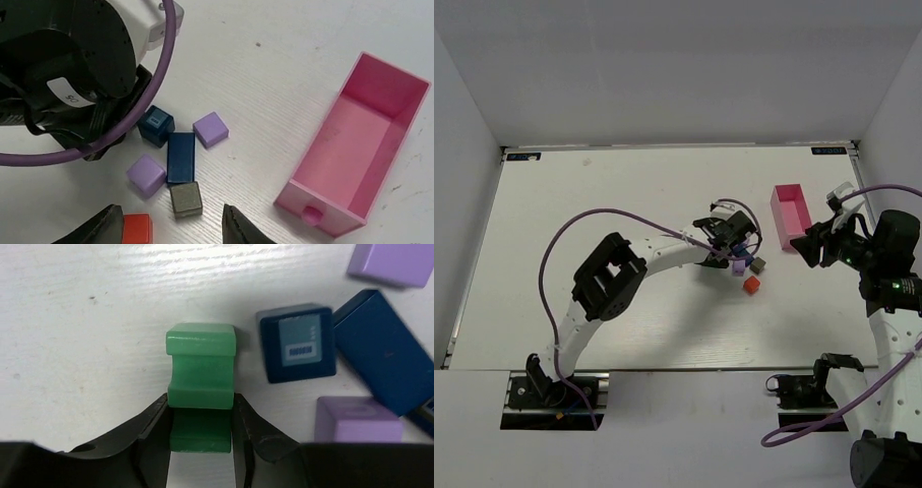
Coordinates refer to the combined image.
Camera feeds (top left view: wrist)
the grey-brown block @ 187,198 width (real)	3.0cm
